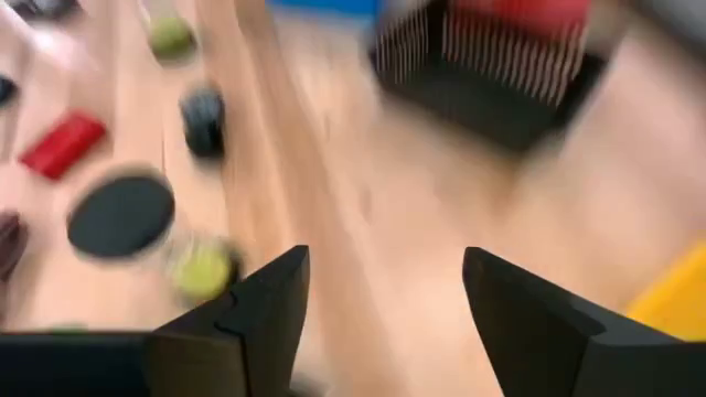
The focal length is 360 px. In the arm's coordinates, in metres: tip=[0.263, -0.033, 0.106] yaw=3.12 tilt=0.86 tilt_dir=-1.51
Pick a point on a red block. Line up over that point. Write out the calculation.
Red block: at (50, 158)
Spot straight below the gripper: (390, 329)
Error right in the picture ≈ -0.268 m
Error up in the picture ≈ 0.130 m
Picture right, in the arm's axes = (cos(yaw), sin(yaw)) = (cos(3.12), sin(3.12)) = (-1.000, 0.022)
Picture up, in the arm's axes = (-sin(yaw), cos(yaw)) = (-0.022, -1.000)
Move = error right · picture right + error up · picture up = -0.268 · (-1.000, 0.022) + 0.130 · (-0.022, -1.000) = (0.265, -0.136) m
Target = tip + move = (0.263, -0.033) + (0.265, -0.136) = (0.528, -0.169) m
Distance to move = √(0.265² + (-0.136)²) = 0.298 m
Lined up before the move (within 0.02 m)? 0.298 ≥ 0.02, so no
